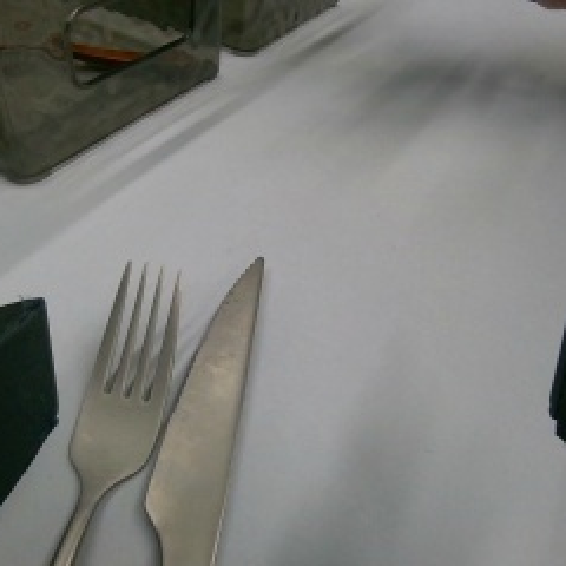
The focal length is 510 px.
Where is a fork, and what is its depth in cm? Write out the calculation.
Pixel: (119, 418)
Opposite edges: (80, 409), (157, 432)
Size in pixels = sqrt((157 - 80)^2 + (432 - 409)^2) = 80 px
True size: about 2.4 cm
Depth = focal length * true size / size in pixels = 510 * 2.4 / 80 = 15.3 cm
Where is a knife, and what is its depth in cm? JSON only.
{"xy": [189, 482], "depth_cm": 13.7}
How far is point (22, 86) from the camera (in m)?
0.193
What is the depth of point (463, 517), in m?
0.141
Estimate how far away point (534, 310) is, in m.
0.201
